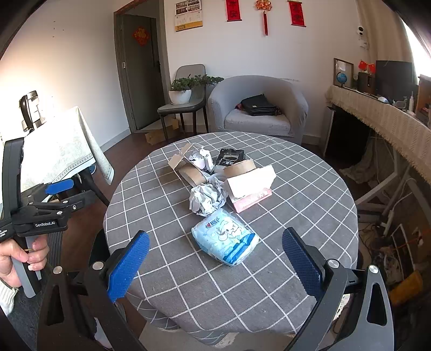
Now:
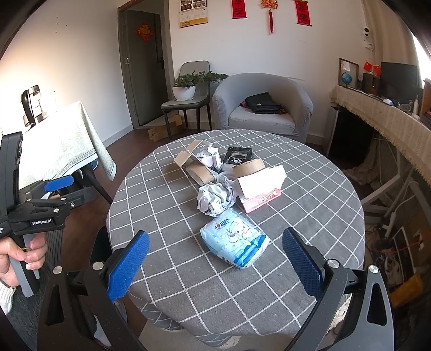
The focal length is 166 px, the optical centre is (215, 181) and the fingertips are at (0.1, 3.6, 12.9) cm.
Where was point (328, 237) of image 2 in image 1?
[319, 235]
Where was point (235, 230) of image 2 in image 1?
[224, 229]
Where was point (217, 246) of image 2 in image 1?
[207, 244]
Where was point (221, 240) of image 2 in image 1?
[210, 238]
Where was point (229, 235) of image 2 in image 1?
[218, 233]
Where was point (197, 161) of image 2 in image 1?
[190, 163]
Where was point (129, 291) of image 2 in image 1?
[127, 290]
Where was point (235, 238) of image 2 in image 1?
[224, 237]
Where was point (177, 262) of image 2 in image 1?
[169, 260]
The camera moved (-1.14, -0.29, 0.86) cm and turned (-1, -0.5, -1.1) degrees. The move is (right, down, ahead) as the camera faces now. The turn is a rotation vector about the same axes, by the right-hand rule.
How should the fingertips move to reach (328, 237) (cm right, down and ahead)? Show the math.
Same point in image 1: (319, 235)
Lens distortion: too large to triangulate
Depth ≈ 18.4 cm
Right of the camera ≈ 15.9 cm
Down from the camera ≈ 7.8 cm
From the fingertips = (right, down, depth) - fingertips = (15.9, 7.8, 18.4) - (0.1, 3.6, 12.9) = (15.8, 4.2, 5.5) cm
If I closed now, would that point be between the fingertips? no
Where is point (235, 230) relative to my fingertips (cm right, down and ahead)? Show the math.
Same point in image 1: (224, 229)
Lens distortion: small
With the camera's turn undone = (224, 229) rotated by (1, 0.5, 1.1) degrees = (225, 226)
Disparity in x = 225 - 235 = -10 px
Pixels from centre = 225 - 215 = 10 px
Depth = (focal length · move right - pixels from centre · move ahead) / disparity = (166 · (-1.14) - 10 · 0.86) / (-10) = (-189.24 - 8.6) / (-10) = -197.84 / (-10) = 19.8 cm
Right of the camera ≈ 2.5 cm
Down from the camera ≈ 6.1 cm
From the fingertips = (right, down, depth) - fingertips = (2.5, 6.1, 19.8) - (0.1, 3.6, 12.9) = (2.4, 2.5, 6.9) cm
If I closed now, would that point be between the fingertips? no
